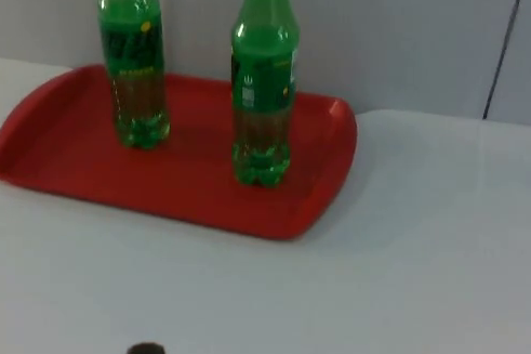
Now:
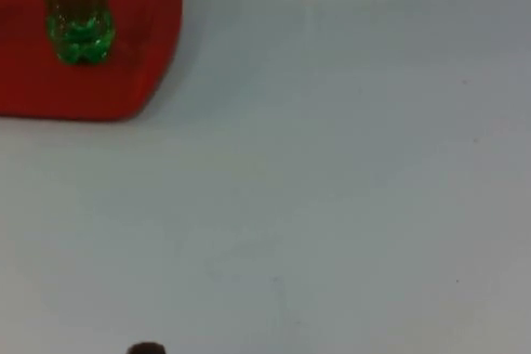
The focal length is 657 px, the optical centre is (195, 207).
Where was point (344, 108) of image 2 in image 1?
[504, 266]
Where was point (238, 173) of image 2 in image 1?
[387, 310]
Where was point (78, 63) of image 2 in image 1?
[252, 184]
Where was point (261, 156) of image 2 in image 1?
[412, 298]
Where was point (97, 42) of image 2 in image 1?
[272, 169]
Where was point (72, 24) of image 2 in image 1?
[254, 151]
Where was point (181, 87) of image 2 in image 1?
[343, 219]
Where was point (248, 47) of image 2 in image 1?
[413, 192]
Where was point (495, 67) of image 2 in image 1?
out of view
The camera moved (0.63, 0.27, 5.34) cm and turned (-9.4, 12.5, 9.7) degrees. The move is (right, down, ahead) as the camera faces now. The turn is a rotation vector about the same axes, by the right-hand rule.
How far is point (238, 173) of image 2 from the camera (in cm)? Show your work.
Match in image 1: (387, 310)
Lens distortion: small
Corrected for the turn = (387, 310) rotated by (9.4, -12.5, -9.7) degrees = (243, 179)
Shift in y = 179 − 173 = 6 px, too small to triangulate
Estimated depth ≈ 53.1 cm
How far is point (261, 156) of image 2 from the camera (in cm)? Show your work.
Match in image 1: (412, 298)
Lens distortion: small
Corrected for the turn = (412, 298) rotated by (9.4, -12.5, -9.7) degrees = (264, 164)
Shift in y = 164 − 156 = 8 px, too small to triangulate
Estimated depth ≈ 54.3 cm
